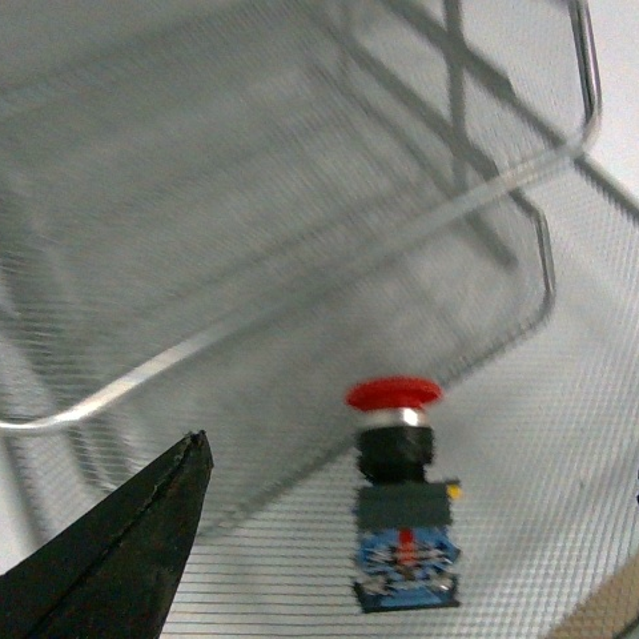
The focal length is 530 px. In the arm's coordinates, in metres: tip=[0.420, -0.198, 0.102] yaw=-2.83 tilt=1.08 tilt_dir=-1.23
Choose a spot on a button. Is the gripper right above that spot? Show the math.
Button: at (401, 511)
Spot straight below the gripper: (402, 528)
Error right in the image ≈ 0.000 m
Error up in the image ≈ 0.005 m
Image right, in the arm's axes = (cos(yaw), sin(yaw)) = (cos(-2.83), sin(-2.83)) = (-0.952, -0.307)
Image up, in the arm's axes = (-sin(yaw), cos(yaw)) = (0.307, -0.952)
Move = error right × image right + error up × image up = 0.000 × (-0.952, -0.307) + 0.005 × (0.307, -0.952) = (0.002, -0.005) m
Target = tip + move = (0.420, -0.198) + (0.002, -0.005) = (0.422, -0.203) m
Length of the move = √(0.002² + (-0.005)²) = 0.005 m
Lined up (within 0.02 m)? 0.005 < 0.02, so yes
